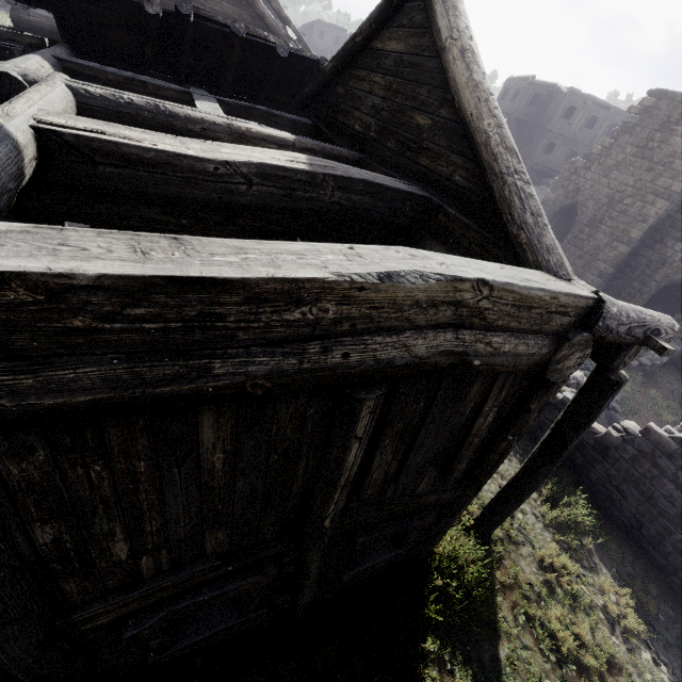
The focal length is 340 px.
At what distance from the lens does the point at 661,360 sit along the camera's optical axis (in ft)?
53.2

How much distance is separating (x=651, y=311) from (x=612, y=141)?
21.4 metres

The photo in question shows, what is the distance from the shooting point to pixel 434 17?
14.4 feet

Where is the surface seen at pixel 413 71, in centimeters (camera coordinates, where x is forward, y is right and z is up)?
(493, 106, 389)

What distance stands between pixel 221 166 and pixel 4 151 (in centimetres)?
153

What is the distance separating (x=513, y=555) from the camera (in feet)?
24.9

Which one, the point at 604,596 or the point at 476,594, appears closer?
the point at 476,594

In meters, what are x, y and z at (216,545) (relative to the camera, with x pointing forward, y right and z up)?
(3.08, -1.12, -1.84)

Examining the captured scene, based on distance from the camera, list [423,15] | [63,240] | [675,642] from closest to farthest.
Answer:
[63,240], [423,15], [675,642]

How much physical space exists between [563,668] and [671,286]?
23.0 metres

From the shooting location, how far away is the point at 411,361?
2379 millimetres

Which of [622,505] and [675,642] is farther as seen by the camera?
[622,505]

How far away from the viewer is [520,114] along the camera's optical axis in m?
30.5

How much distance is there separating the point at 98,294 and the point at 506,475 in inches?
415

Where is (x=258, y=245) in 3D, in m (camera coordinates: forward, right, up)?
(1.86, -0.45, 0.52)

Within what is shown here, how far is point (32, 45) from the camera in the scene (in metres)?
6.64

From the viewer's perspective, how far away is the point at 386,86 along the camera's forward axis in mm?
5492

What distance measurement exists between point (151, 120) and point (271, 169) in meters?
2.38

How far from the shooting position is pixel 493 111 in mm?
3775

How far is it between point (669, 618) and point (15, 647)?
12217 mm

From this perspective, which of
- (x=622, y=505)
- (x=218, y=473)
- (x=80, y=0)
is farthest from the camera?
(x=622, y=505)

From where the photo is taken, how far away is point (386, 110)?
18.0ft

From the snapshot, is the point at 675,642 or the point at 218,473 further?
the point at 675,642
